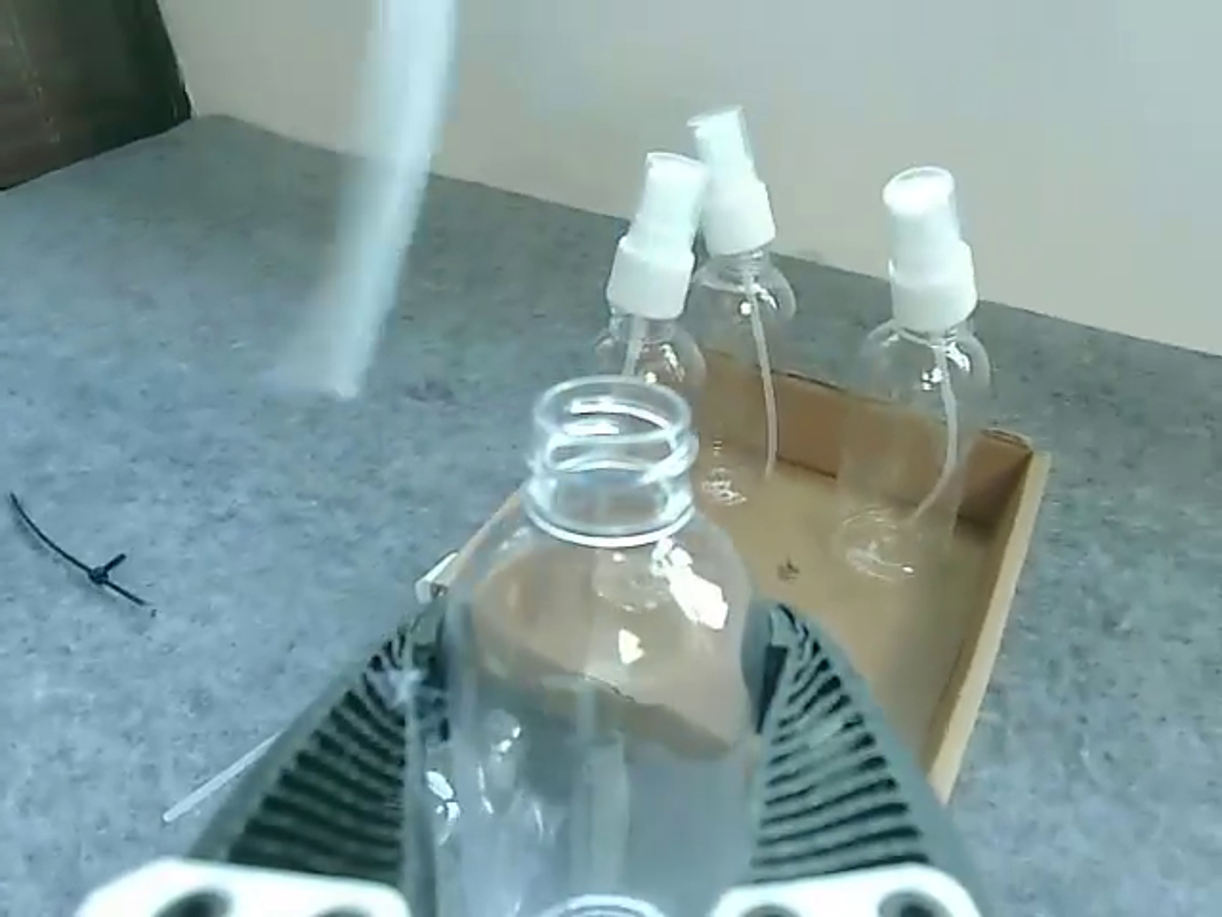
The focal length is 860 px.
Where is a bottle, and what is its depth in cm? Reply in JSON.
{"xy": [923, 381], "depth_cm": 25.7}
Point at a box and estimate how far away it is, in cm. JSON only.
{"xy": [927, 644], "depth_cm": 28.6}
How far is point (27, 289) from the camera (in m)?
0.488
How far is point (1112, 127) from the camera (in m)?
0.383
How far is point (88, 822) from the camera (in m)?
0.248
